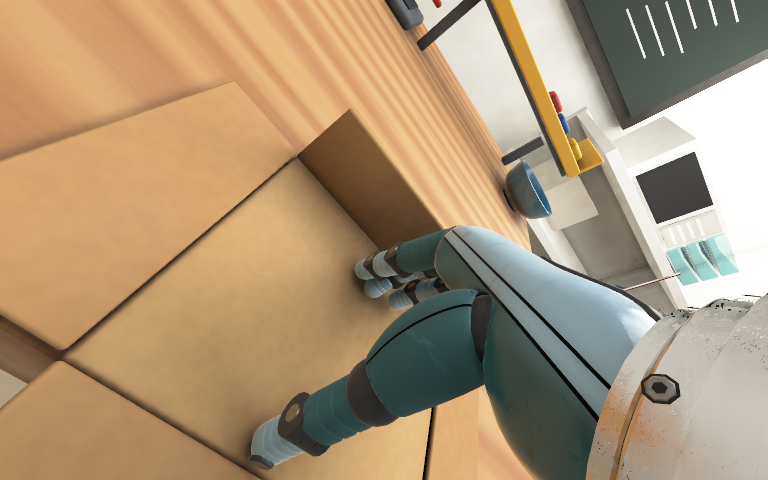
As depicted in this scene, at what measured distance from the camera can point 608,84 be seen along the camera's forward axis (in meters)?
2.326

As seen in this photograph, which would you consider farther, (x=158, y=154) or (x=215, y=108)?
(x=215, y=108)

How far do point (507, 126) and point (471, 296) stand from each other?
301.5cm

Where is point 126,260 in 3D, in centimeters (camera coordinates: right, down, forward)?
(-8.3, 0.7, 10.3)

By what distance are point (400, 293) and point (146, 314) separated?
4.72 inches

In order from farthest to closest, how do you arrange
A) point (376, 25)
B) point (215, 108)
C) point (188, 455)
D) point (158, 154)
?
point (376, 25), point (215, 108), point (158, 154), point (188, 455)

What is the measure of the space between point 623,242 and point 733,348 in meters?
3.537

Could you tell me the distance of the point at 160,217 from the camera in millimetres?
116

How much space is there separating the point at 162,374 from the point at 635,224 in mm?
2748

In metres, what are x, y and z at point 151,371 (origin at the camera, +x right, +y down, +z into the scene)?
(-0.072, 0.041, 0.099)

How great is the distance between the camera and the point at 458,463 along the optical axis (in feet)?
0.620

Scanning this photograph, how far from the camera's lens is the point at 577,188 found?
2.200 meters

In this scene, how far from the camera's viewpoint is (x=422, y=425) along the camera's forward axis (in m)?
0.182

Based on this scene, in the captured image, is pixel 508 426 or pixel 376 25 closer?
pixel 508 426

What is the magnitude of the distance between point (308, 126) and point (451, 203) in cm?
20.6

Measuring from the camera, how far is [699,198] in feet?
6.669

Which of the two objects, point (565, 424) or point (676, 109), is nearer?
point (565, 424)

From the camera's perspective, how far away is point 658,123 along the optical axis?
2183mm

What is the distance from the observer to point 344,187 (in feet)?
0.635

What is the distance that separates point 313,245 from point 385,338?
9.6cm

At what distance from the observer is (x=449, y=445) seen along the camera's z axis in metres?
0.189

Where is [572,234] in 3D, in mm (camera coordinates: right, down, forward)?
(1737, -51, 2953)

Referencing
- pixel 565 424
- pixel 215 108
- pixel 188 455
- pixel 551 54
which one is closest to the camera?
pixel 565 424
